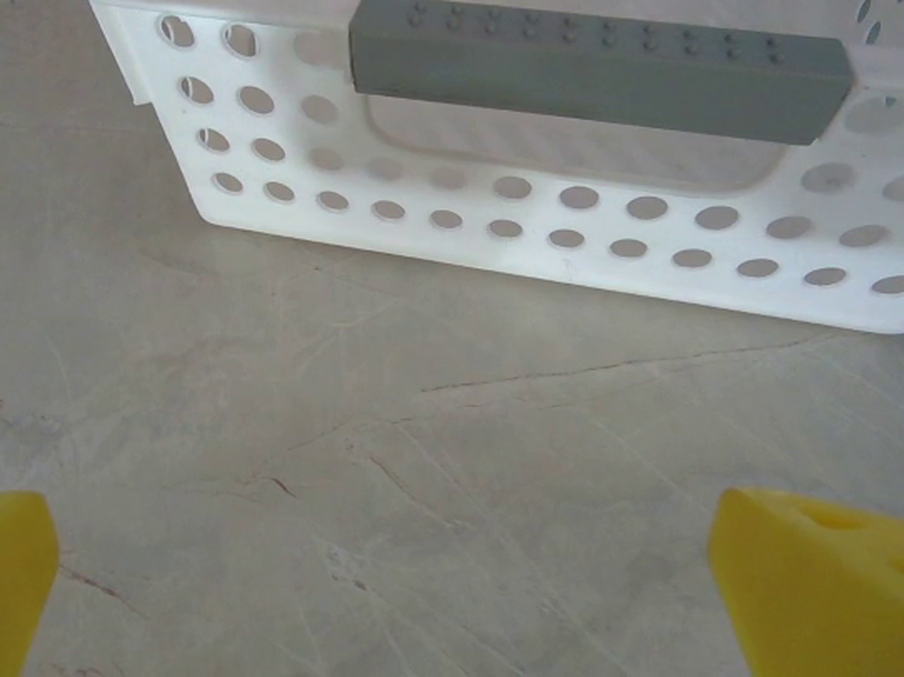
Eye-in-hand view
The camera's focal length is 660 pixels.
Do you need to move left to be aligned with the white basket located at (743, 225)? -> nope
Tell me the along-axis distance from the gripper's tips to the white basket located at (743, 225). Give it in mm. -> 61 millimeters
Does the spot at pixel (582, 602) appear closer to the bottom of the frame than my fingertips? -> yep
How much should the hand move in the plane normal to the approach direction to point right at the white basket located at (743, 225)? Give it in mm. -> 78 millimeters to the right, 22 millimeters up
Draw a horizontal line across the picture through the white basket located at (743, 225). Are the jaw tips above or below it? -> below
